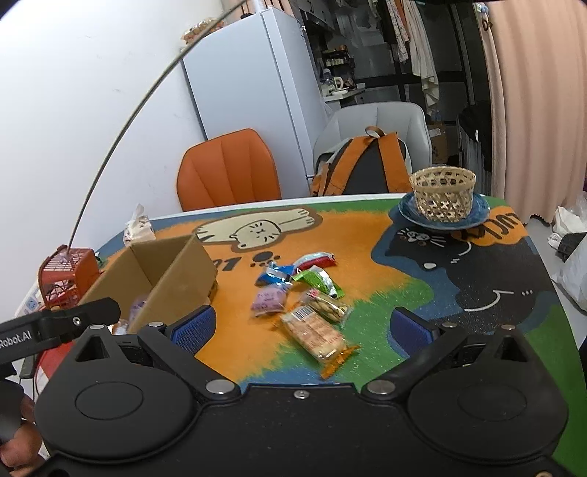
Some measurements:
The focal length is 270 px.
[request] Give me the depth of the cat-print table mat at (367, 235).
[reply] 45.7 cm
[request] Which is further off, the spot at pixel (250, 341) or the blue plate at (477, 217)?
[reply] the blue plate at (477, 217)
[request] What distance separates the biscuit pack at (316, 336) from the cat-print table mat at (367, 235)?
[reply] 23.4 cm
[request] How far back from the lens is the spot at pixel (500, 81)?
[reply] 98.3 cm
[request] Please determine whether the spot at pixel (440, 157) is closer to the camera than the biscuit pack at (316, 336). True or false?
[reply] false
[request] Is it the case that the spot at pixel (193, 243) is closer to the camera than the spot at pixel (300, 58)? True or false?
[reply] true
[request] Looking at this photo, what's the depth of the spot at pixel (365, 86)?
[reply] 280.5 cm
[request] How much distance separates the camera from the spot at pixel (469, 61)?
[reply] 205.0 cm
